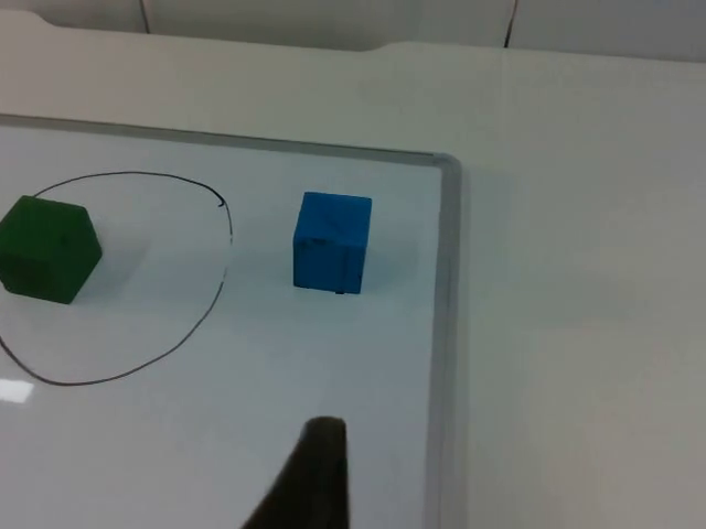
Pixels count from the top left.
In this picture, how far from the camera is the blue cube at (332,241)? A rough figure will do.
Answer: 45 cm
Give an estimate of the distance between the surface at (626,439) and the blue cube at (332,241). A rough figure will do.
Answer: 22 cm
The green cube at (47,248): less than 20 cm from camera?
Answer: No
Distance from camera to the surface at (291,152): does it exceed 27 cm?
Answer: Yes
For this image, determine the depth of the surface at (535,439). A rough figure will do.
Answer: 42 cm
Which is nearer in depth, the surface at (297,171) or the surface at (644,336)?
Answer: The surface at (644,336)
Report the depth value at the surface at (626,439). A rough figure will do.
Answer: 42 cm
Depth comparison between the surface at (264,114) and the surface at (136,277): which is farther?
Answer: The surface at (264,114)
